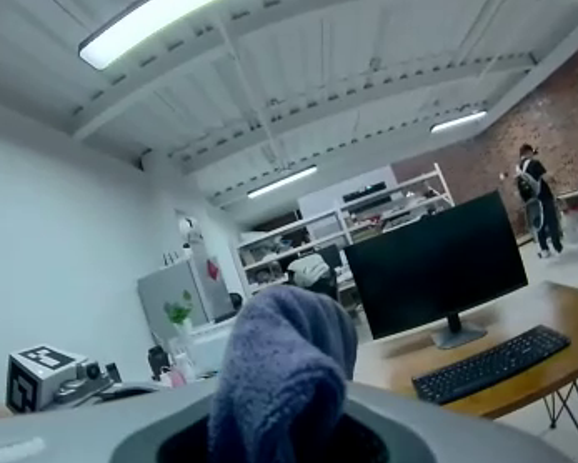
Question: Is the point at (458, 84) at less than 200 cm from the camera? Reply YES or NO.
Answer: NO

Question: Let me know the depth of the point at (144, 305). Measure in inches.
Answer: 70.4 in

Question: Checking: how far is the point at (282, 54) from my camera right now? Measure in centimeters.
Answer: 199.9 cm

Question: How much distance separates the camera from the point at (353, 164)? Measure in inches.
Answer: 178.4 in

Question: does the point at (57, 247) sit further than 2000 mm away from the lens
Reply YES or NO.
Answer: NO

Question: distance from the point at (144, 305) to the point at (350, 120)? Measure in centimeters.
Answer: 358.2 cm

